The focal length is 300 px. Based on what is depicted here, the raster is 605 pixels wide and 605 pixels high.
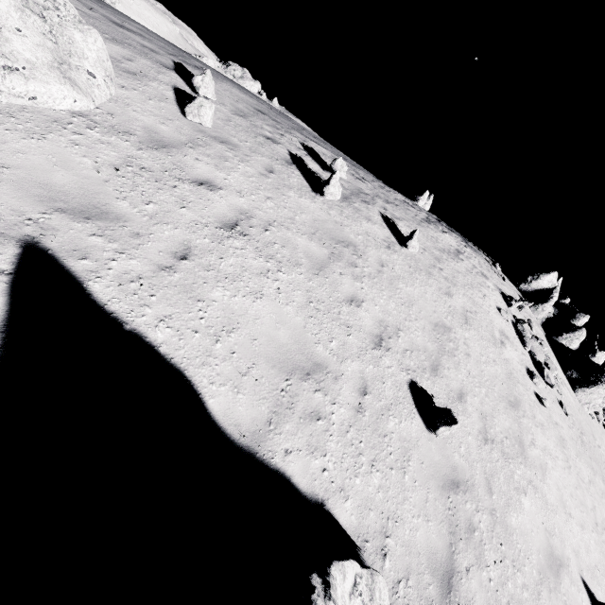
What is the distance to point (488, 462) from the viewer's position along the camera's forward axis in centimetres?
741

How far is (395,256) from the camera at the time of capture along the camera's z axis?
9.98 meters

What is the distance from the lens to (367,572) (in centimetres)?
369

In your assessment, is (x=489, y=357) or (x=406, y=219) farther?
(x=406, y=219)

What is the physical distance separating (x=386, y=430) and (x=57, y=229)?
20.2 ft

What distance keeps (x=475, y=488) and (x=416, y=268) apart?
6.52m

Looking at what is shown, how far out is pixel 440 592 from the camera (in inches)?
187

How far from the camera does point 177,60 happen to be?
9.41 meters

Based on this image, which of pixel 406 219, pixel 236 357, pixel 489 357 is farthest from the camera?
pixel 406 219

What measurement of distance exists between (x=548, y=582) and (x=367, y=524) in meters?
5.63

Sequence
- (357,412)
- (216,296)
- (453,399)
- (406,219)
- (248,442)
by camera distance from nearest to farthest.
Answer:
(248,442), (216,296), (357,412), (453,399), (406,219)

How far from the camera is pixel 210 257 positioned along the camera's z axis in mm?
5285

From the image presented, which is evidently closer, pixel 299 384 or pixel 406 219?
pixel 299 384

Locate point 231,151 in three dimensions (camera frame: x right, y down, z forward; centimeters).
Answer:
(-178, -375, 753)

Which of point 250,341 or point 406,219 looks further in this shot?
point 406,219

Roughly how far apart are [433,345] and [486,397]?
8.33ft

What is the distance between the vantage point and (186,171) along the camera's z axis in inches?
242

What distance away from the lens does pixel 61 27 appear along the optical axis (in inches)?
218

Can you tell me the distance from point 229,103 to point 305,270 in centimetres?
643

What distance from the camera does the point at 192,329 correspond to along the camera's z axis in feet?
14.4

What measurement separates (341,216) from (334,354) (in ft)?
16.4

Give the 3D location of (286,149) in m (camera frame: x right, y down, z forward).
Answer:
(-0.50, -4.92, 9.76)

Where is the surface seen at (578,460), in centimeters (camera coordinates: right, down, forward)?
(1101, 633, 1209)
